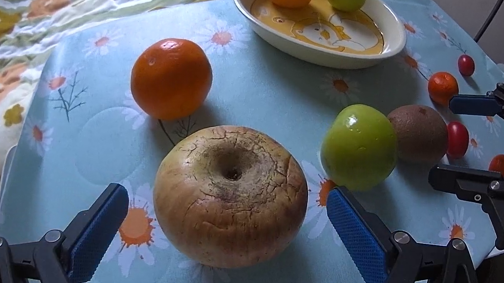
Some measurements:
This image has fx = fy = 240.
Tell me which of the green apple at (359, 144) and the bowl is more distant from the lens. Answer: The bowl.
How wide is the orange at (171, 81) from the gripper's point of view? Answer in mm. Answer: 59 millimeters.
